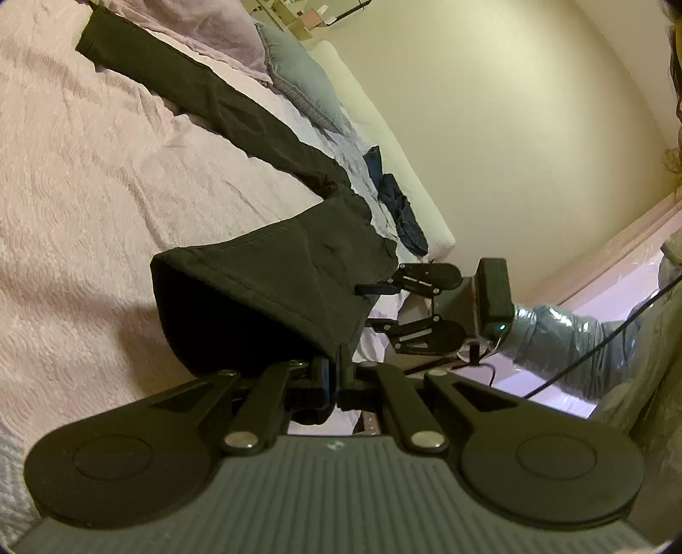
Measured from the camera, the surface at (426, 128) is 166.4 cm away.
In the depth comparison of the surface at (96, 192) and the surface at (342, 388), the closer one is the surface at (342, 388).
The z-distance from the camera to the surface at (242, 67) is 59.8 cm.
In camera coordinates, the surface at (554, 470) has a depth of 4.1 cm.
The actual distance between the surface at (554, 470) and the surface at (242, 67) is close to 79.5 cm.
The estimated depth of the surface at (449, 408) from the camera is 7.3 cm.
